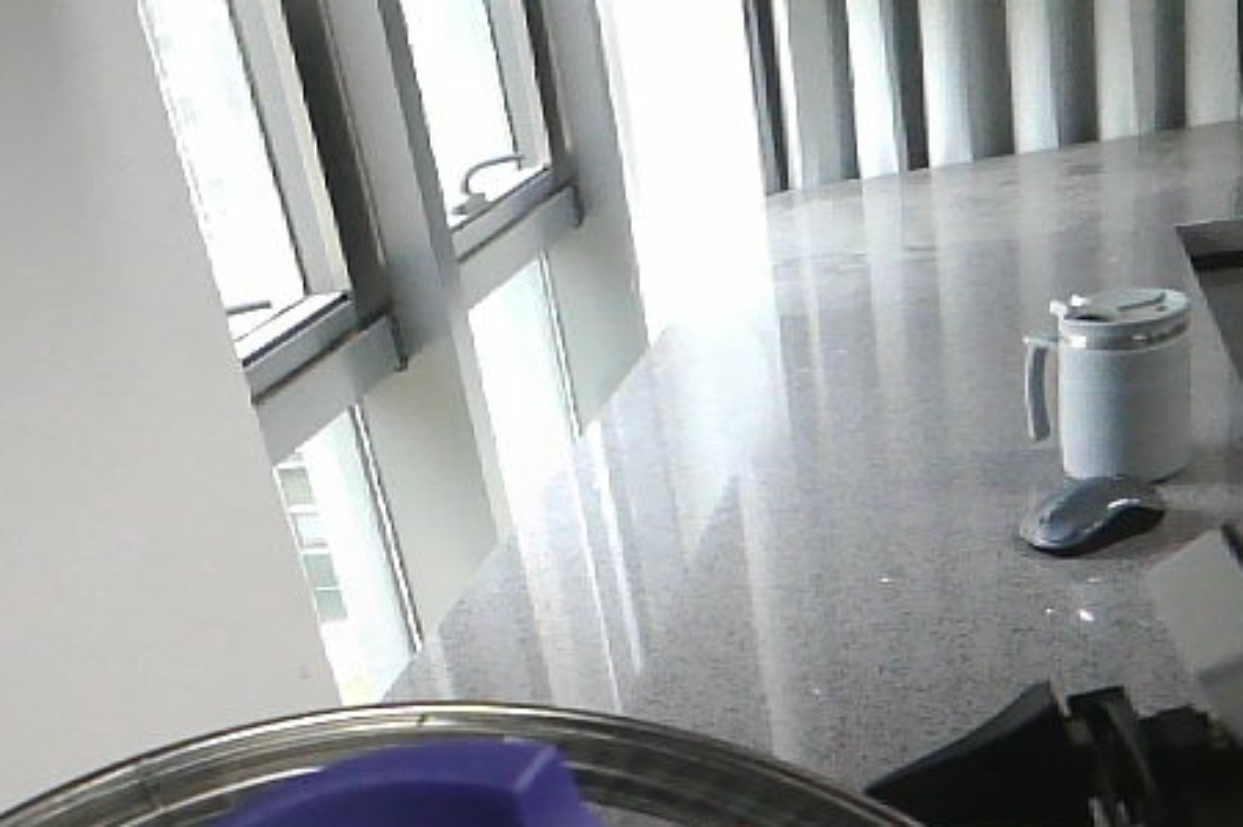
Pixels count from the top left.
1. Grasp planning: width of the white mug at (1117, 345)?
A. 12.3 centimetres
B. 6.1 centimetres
A. 12.3 centimetres
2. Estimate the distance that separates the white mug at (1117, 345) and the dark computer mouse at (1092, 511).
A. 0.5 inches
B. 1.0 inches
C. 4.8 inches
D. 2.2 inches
C. 4.8 inches
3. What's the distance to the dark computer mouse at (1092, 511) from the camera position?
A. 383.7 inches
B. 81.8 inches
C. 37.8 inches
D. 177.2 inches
C. 37.8 inches
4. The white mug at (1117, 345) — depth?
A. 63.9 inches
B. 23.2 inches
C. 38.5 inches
C. 38.5 inches
